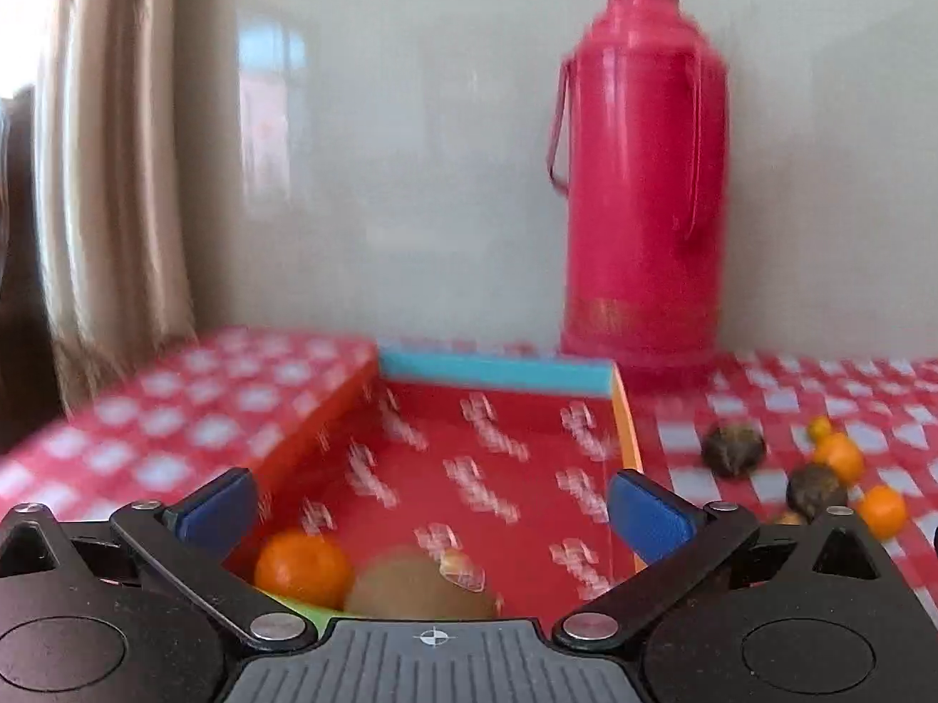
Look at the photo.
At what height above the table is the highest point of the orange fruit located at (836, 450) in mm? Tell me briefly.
It reaches 31 mm.
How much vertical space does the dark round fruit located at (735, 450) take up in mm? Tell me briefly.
I'd say 23 mm.
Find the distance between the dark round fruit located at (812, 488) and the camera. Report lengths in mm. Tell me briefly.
About 238 mm from the camera.
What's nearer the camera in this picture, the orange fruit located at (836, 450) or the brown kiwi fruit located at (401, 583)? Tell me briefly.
The brown kiwi fruit is nearer the lens.
